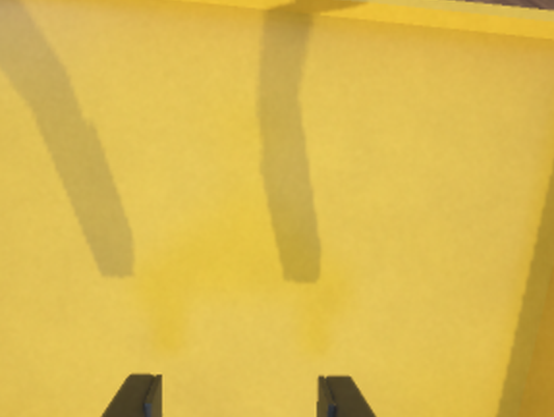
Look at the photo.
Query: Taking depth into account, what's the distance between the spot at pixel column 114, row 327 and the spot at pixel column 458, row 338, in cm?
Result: approx. 13.1 cm
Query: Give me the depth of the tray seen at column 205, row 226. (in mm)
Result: approx. 176 mm
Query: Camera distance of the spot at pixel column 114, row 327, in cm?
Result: approx. 18.0 cm
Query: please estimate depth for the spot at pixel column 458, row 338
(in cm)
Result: approx. 18.9 cm
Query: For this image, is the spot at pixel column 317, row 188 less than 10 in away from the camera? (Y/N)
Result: Y
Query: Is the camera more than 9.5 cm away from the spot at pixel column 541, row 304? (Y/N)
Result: Y
